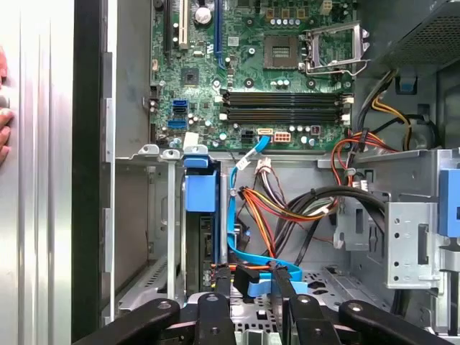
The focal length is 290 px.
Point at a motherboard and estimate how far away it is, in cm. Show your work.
Pixel: (232, 83)
Edge pixels: (150, 75), (352, 75)
Span in pixels = 352 - 150 = 202 px
Real span ~ 24.5 cm
Depth = focal length * real span / span in pixels = 290 * 24.5 / 202 = 35.2 cm
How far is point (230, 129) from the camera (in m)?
0.34
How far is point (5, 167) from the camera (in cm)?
36.9
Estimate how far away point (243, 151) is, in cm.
35.1
